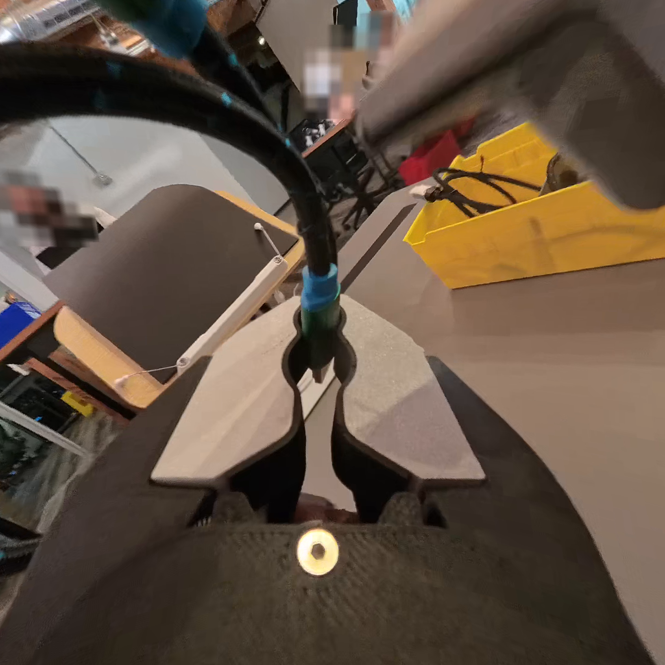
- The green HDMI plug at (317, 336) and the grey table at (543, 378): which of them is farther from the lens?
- The grey table
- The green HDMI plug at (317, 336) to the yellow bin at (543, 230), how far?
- 32.6 cm
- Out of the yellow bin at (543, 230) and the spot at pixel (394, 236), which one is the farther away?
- The spot at pixel (394, 236)
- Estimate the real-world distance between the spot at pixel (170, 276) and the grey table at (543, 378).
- 47.8 cm
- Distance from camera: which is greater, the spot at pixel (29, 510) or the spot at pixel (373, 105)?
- The spot at pixel (29, 510)
